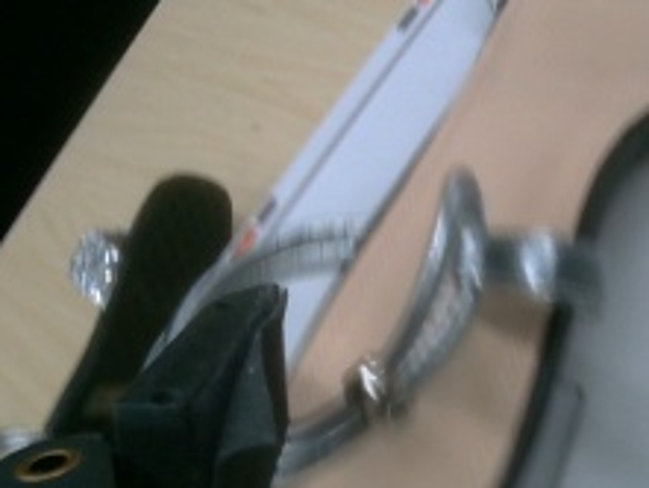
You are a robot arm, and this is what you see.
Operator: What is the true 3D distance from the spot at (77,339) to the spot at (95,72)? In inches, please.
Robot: 11.5 inches
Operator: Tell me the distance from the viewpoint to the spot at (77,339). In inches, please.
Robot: 20.1 inches
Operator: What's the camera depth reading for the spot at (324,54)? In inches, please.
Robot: 19.0 inches
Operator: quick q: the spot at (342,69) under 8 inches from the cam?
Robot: no
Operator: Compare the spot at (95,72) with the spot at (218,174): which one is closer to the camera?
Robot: the spot at (218,174)
